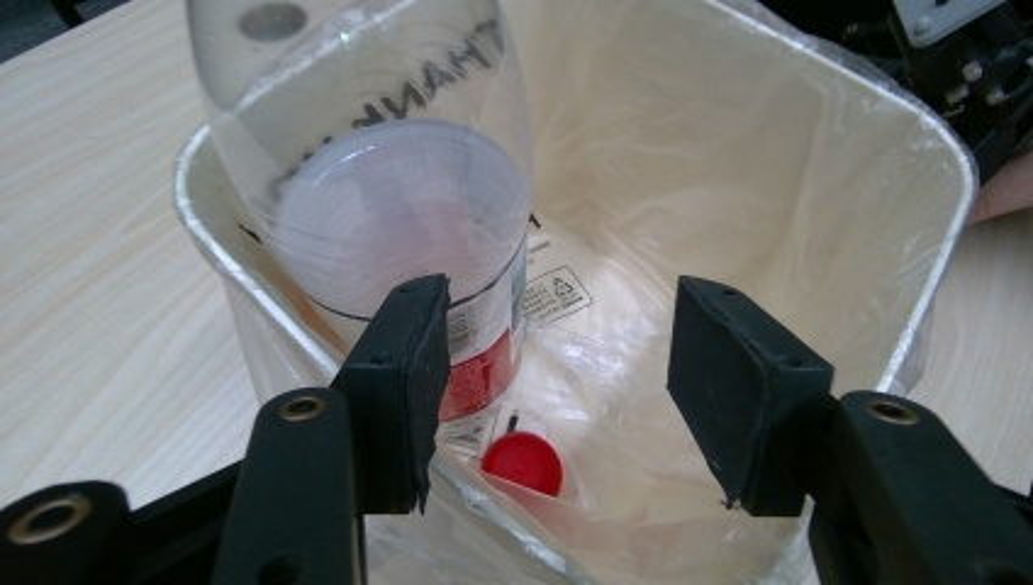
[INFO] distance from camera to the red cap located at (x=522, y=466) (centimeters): 22
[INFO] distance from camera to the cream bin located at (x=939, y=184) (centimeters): 14
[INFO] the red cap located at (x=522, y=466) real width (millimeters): 20
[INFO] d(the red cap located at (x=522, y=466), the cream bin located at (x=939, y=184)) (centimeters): 17
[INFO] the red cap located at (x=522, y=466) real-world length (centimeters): 3
